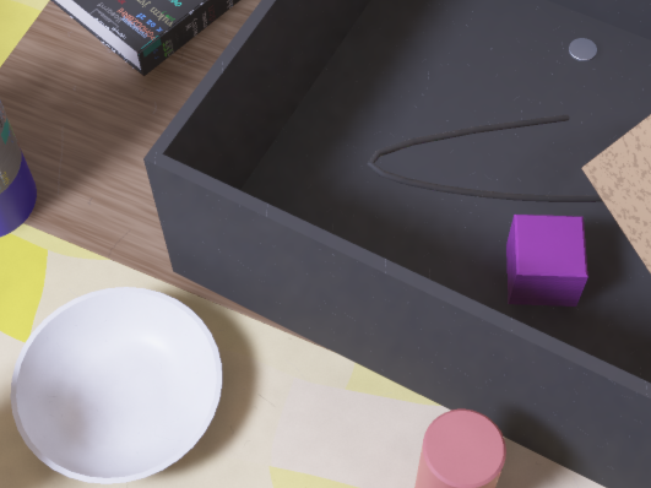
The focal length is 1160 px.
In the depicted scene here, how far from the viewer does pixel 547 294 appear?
2.151 feet

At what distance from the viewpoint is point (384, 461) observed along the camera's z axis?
62.8cm

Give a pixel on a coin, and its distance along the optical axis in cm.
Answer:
[582, 49], 75.7 cm

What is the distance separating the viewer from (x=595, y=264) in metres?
0.682

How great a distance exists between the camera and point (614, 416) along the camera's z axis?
54.7 centimetres

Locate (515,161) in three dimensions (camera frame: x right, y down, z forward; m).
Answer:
(0.117, -0.051, 0.718)

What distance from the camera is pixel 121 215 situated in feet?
2.314

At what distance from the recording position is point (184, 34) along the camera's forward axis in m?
0.763

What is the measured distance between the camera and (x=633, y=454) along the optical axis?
1.868 feet

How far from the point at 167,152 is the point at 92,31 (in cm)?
22.4

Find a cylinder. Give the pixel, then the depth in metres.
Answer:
[459,470], 0.544 metres

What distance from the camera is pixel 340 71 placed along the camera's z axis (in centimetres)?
75.4

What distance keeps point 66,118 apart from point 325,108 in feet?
0.544

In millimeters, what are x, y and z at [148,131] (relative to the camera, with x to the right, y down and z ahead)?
(-112, -71, 736)
